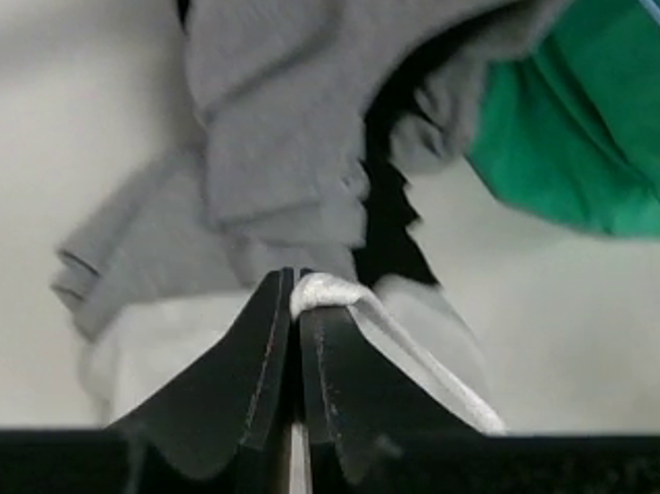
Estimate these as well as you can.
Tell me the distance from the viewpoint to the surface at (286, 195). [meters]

0.463 meters or so.

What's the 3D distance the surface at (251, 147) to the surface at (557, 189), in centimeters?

I'd say 27.3 centimeters.

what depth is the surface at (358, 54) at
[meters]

I'd estimate 0.402 meters.

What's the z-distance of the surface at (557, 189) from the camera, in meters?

The surface at (557, 189) sits about 0.626 meters away.

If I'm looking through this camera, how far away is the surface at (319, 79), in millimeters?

About 425 millimeters.

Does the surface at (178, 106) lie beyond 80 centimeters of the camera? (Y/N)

N

